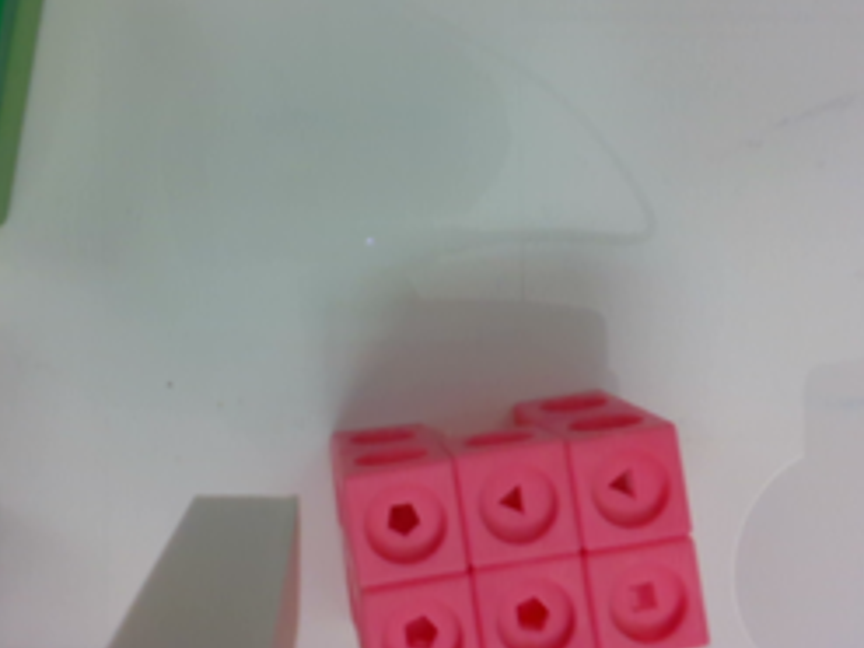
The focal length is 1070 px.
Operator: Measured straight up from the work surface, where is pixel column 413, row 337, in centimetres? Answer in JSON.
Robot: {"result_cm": 0.0}
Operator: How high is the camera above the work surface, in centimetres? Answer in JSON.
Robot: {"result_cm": 21.2}
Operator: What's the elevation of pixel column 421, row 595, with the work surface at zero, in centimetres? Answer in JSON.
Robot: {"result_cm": 3.6}
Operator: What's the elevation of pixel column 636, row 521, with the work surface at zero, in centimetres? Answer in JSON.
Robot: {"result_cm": 3.5}
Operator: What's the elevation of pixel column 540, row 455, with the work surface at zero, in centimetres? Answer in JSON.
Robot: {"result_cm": 3.6}
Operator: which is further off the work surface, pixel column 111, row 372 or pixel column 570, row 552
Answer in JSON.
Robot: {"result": "pixel column 570, row 552"}
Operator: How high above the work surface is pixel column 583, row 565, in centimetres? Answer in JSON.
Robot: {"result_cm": 3.5}
